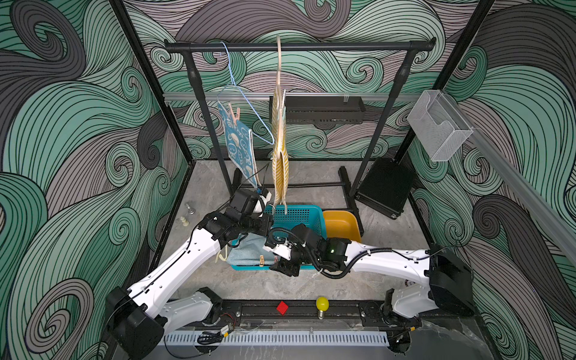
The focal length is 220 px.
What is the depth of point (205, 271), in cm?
84.9
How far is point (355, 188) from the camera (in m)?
0.983
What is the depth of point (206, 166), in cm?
121.2
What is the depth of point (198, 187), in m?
1.124
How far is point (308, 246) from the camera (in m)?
0.575
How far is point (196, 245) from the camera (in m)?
0.483
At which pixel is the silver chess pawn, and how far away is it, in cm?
(191, 211), 100.4 cm
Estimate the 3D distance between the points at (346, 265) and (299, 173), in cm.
68.6
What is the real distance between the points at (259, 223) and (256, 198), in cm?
10.7
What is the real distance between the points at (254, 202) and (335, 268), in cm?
26.7
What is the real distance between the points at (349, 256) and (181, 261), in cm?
38.4
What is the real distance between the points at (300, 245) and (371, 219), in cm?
54.3
